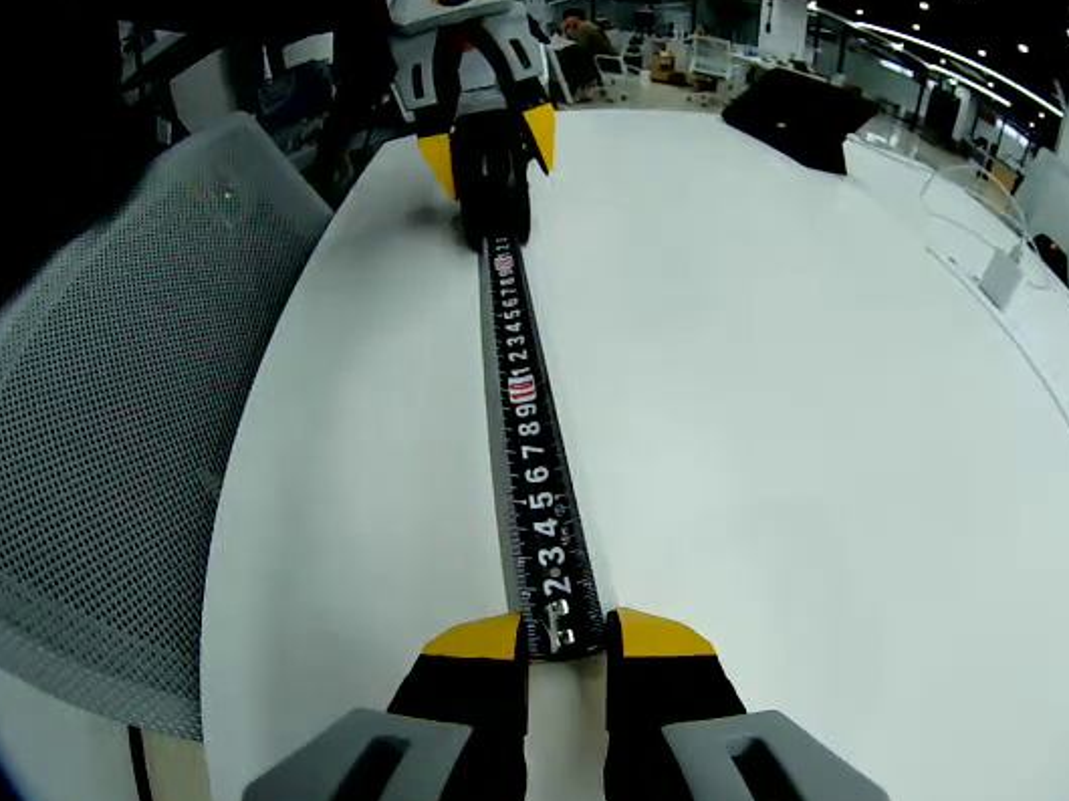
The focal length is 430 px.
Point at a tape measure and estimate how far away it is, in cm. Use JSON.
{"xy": [539, 521], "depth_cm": 13.5}
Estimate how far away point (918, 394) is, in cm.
18.2
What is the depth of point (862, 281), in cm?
24.8
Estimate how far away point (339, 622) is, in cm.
12.1
